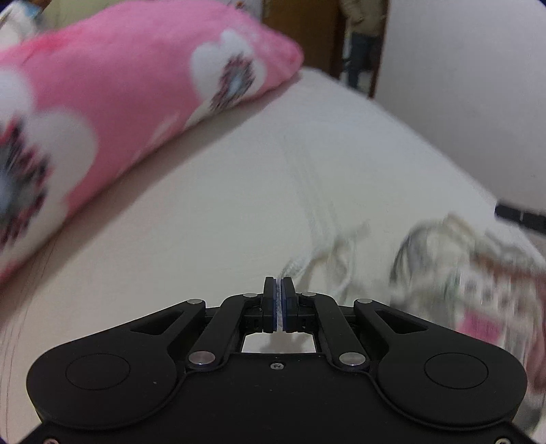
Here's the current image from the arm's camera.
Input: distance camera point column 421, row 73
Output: around 127.4 centimeters
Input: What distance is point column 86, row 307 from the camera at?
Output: around 21.4 centimeters
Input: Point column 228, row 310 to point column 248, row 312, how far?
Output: around 1.3 centimeters
